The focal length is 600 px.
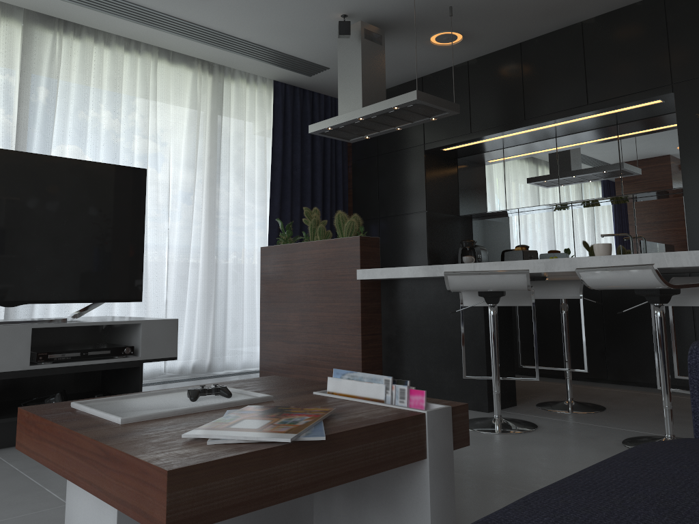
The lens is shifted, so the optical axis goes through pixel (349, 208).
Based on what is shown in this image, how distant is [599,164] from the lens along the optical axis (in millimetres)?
4655

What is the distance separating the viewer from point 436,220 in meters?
5.33

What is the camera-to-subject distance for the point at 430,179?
5.34 meters

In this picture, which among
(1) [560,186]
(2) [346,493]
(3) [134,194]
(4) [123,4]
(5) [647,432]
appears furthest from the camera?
(1) [560,186]

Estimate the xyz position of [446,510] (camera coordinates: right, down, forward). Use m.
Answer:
(0.22, 0.69, 1.38)

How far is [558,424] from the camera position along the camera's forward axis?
9.20 feet

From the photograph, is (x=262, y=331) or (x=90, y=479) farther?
(x=262, y=331)

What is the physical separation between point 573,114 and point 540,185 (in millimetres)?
824

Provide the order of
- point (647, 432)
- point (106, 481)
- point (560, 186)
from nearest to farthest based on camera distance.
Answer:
point (106, 481) → point (647, 432) → point (560, 186)

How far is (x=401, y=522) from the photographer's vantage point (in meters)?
1.40

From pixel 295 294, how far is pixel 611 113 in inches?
101

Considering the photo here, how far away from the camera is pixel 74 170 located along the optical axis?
9.70ft

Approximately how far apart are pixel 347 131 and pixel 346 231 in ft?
3.17

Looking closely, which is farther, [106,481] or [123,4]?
[123,4]

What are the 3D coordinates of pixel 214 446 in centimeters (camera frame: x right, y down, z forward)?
(-25, 43, 110)

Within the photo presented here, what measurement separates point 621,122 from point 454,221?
1.65 metres

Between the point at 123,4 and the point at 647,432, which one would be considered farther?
the point at 123,4

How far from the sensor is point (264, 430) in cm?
116

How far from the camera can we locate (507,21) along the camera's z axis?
4354 mm

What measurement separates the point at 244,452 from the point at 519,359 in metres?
2.47

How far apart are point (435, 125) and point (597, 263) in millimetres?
2895

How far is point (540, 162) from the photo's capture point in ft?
16.5

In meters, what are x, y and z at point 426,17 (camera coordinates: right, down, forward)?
(0.55, -1.35, 4.27)
